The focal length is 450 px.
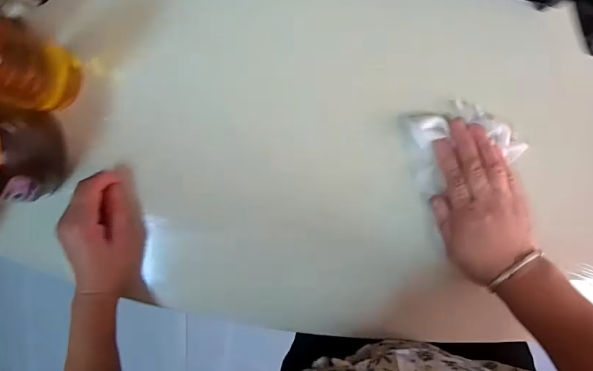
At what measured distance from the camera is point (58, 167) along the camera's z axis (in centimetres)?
43.0

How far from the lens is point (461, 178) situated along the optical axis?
38.9 centimetres

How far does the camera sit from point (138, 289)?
43.5cm

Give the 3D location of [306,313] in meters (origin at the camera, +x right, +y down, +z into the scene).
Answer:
(0.007, 0.140, 0.475)

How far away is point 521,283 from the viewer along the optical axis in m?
0.353

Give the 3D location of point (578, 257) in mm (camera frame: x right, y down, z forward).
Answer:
(307, 90, 418)

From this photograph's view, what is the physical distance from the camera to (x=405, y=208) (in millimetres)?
409

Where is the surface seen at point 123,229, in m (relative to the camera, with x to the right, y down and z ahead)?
(-0.172, 0.046, 0.415)

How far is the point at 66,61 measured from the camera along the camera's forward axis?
1.349ft

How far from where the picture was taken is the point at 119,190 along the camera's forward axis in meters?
0.419

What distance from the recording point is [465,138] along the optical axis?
388 millimetres

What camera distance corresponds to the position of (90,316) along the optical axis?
385 millimetres
